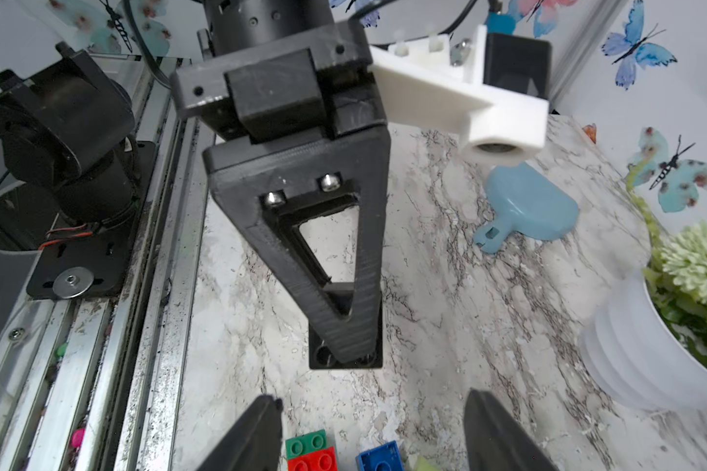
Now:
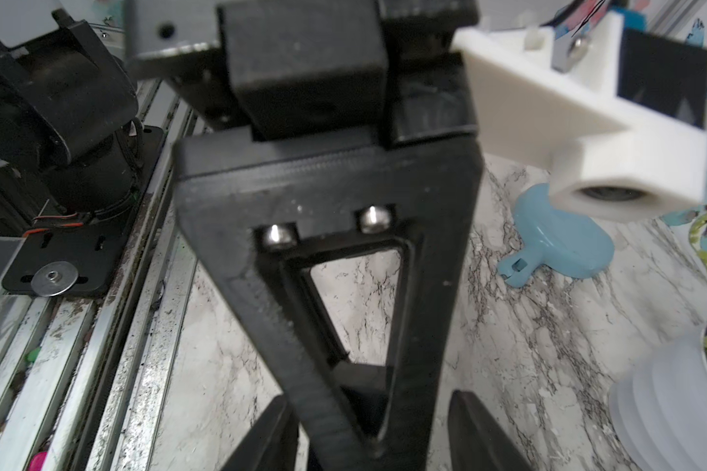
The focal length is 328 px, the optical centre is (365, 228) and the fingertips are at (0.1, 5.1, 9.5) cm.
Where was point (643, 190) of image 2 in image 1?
[509, 144]
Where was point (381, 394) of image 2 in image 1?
[350, 292]
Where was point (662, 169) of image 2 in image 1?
[516, 129]
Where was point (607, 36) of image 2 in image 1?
[477, 41]
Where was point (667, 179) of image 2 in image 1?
[520, 136]
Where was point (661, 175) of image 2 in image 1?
[516, 134]
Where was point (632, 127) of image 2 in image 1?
[495, 103]
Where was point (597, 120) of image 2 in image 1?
[473, 101]
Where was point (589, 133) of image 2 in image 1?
[472, 109]
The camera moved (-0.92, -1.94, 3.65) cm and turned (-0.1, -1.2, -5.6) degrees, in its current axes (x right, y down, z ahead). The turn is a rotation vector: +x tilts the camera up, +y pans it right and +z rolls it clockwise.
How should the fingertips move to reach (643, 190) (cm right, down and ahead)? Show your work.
Match in image 1: (509, 144)
Lens distortion: small
Without the rotation = (509, 144) rotated by (0.1, 1.2, 5.6) degrees = (525, 158)
Parallax in x = 525 - 643 = -118 px
Pixels from centre = 525 - 365 = 160 px
Depth = (focal length × move right - pixels from centre × move ahead) / parallax = (328 × (-0.92) - 160 × 3.65) / (-118) = (-301.76 - 584) / (-118) = -885.76 / (-118) = 7.5 cm
Right of the camera = (x - centre x) × depth / focal length = (643 - 365) × 7.5 / 328 = 6.4 cm
Down from the camera = (y - centre y) × depth / focal length = (190 - 228) × 7.5 / 328 = -0.9 cm
Offset = (right, down, depth) - fingertips = (6.4, -0.9, 7.5) - (0.1, 5.1, 9.5) = (6.3, -6.0, -2.0) cm
Between the fingers? no
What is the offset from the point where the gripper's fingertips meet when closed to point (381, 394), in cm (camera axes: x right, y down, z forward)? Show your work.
Match in image 1: (350, 292)
Lens distortion: small
Without the rotation = (350, 292) rotated by (0.1, 1.2, 5.6) degrees = (351, 290)
Parallax in y = 290 - 394 = -104 px
Pixels from centre = 290 - 228 = 62 px
Depth = (focal length × move down - pixels from centre × move ahead) / parallax = (328 × (-1.94) - 62 × 3.65) / (-104) = (-636.32 - 226.3) / (-104) = -862.62 / (-104) = 8.3 cm
Right of the camera ≈ 0.4 cm
Down from the camera ≈ 3.9 cm
Offset = (right, down, depth) - fingertips = (0.4, 3.9, 8.3) - (0.1, 5.1, 9.5) = (0.3, -1.2, -1.2) cm
Between the fingers? maybe
